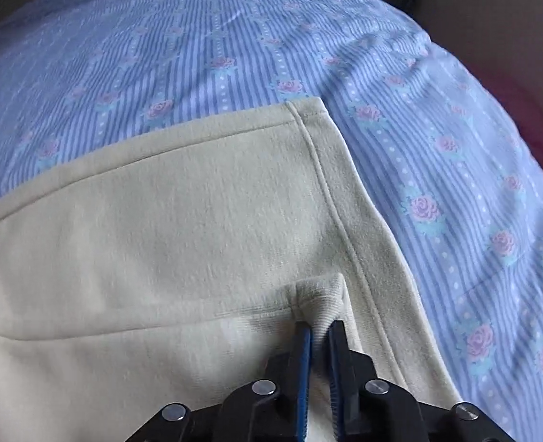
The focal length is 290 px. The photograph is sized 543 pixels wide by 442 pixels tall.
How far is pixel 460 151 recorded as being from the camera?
0.19 metres

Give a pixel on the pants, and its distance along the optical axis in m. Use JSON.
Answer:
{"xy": [171, 228], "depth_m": 0.148}

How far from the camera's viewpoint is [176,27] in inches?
12.03

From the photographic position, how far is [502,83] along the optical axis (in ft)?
2.37

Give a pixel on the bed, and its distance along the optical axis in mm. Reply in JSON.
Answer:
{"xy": [218, 32], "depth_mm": 284}

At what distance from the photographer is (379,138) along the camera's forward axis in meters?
0.19

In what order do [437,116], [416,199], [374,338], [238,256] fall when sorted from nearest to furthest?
1. [374,338]
2. [238,256]
3. [416,199]
4. [437,116]

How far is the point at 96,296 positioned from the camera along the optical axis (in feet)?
0.42

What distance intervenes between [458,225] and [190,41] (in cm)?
31.4

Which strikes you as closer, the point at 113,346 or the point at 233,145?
the point at 113,346

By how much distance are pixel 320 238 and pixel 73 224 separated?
145mm

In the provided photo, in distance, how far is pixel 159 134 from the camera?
0.18m

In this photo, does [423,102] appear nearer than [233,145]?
No

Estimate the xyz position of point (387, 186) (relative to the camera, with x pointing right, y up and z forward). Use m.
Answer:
(0.072, 0.023, 0.174)

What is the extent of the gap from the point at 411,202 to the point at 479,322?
84mm

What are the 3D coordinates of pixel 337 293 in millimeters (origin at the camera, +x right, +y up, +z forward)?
(28, -31, 120)

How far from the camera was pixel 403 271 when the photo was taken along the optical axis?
13.2 centimetres

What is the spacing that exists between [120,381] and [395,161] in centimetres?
20.5

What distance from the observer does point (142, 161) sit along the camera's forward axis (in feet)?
0.56
